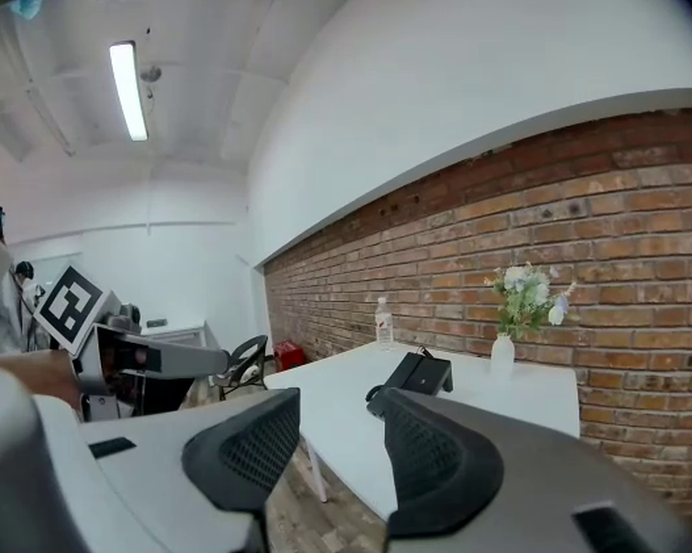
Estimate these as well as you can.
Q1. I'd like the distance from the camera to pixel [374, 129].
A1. about 75.4 cm

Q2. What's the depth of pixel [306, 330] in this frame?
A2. about 171.8 cm

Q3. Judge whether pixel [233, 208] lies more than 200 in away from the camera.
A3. nope

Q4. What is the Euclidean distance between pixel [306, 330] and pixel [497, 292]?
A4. about 153.9 cm

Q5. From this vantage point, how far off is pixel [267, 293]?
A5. about 271.4 cm

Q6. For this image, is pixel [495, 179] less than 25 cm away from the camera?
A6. nope

